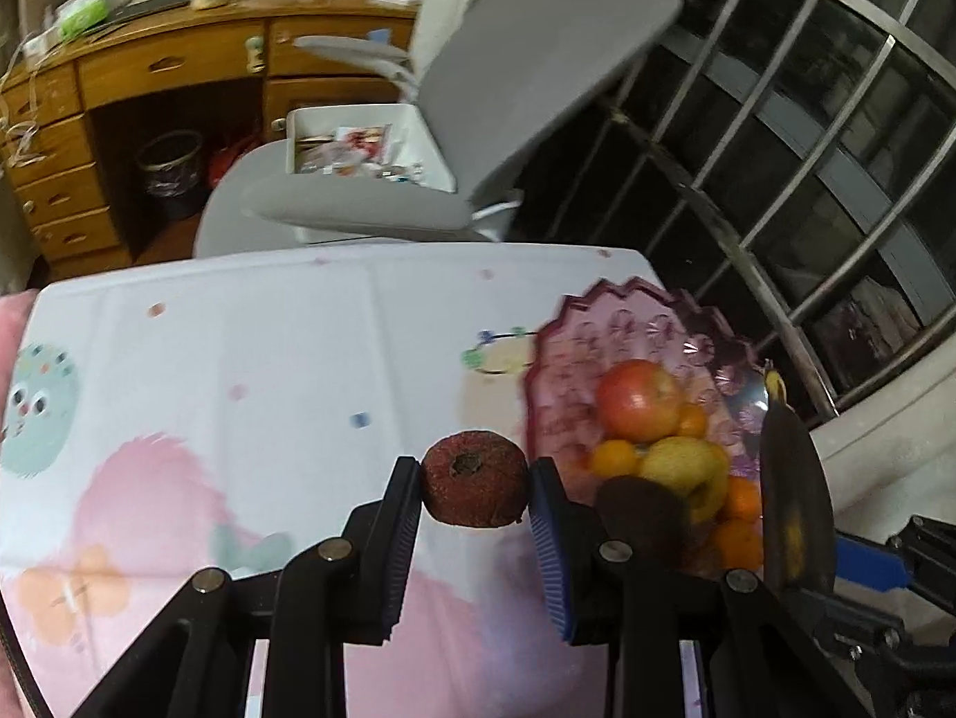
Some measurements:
- true width of the shrivelled brown fruit near (476,473): 1.1 in.
- Euclidean the shrivelled brown fruit near (476,473)–the pink fruit bowl near (607,327): 9.5 in.
- nearer the camera, the pink fruit bowl or the shrivelled brown fruit near (476,473): The shrivelled brown fruit.
